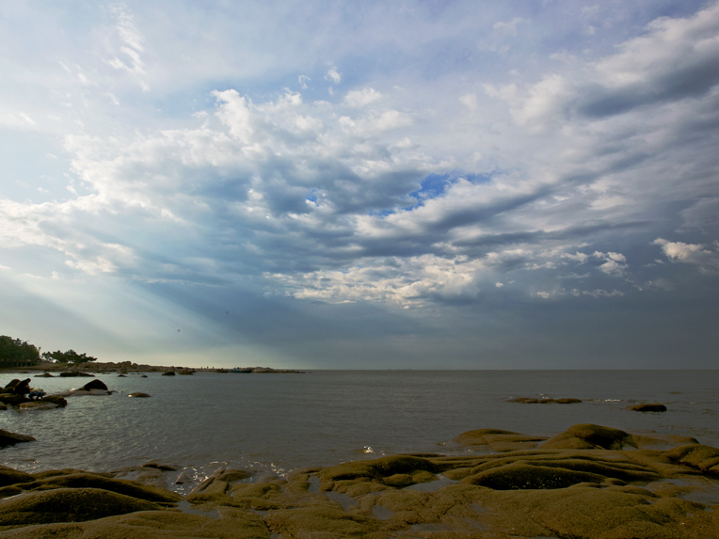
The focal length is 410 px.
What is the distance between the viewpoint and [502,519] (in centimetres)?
1120

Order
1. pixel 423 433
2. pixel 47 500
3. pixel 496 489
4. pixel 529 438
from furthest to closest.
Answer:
pixel 423 433 → pixel 529 438 → pixel 496 489 → pixel 47 500

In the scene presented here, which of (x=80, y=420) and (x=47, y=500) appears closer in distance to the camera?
(x=47, y=500)

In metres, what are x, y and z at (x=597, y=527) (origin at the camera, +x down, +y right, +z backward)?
(6.45, 5.86, -10.49)

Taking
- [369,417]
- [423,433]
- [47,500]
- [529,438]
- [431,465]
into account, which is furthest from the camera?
[369,417]

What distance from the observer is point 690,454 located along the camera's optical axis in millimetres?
17924

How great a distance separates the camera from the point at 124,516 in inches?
363

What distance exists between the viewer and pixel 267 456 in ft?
67.9

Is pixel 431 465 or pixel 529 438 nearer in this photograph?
pixel 431 465

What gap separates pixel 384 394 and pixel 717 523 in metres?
64.0

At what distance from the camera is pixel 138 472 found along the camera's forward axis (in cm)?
1627

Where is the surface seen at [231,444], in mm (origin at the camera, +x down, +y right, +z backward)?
(10427, -7560, -23939)

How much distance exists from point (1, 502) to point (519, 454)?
58.2 feet

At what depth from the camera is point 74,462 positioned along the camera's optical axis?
18161 millimetres

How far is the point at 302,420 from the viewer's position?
34839 millimetres

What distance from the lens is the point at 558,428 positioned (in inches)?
1244

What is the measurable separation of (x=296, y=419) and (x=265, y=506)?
25.2 meters

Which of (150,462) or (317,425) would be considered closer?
(150,462)

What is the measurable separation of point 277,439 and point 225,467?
302 inches

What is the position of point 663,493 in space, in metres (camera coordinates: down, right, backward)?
(7.19, 9.64, -13.56)

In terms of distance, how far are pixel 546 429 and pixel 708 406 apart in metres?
32.6

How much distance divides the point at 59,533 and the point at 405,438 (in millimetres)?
21376

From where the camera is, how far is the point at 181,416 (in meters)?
37.3
